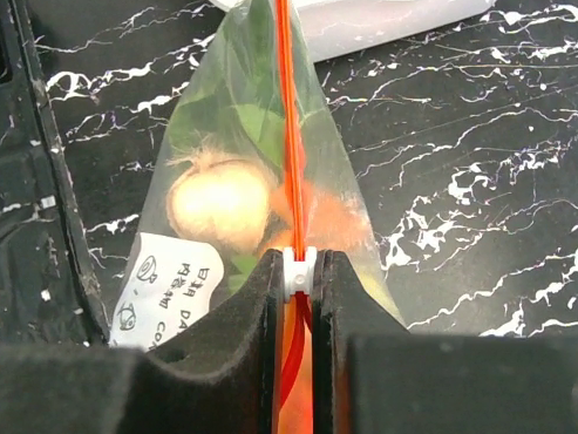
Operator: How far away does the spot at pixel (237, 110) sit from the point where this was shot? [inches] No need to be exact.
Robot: 8 inches
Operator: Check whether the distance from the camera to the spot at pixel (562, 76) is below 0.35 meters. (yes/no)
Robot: no
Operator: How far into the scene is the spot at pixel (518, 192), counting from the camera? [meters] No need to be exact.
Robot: 0.45 meters
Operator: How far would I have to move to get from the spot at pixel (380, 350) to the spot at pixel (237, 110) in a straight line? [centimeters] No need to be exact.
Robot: 17 centimeters
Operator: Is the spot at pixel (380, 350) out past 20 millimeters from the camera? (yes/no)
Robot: yes
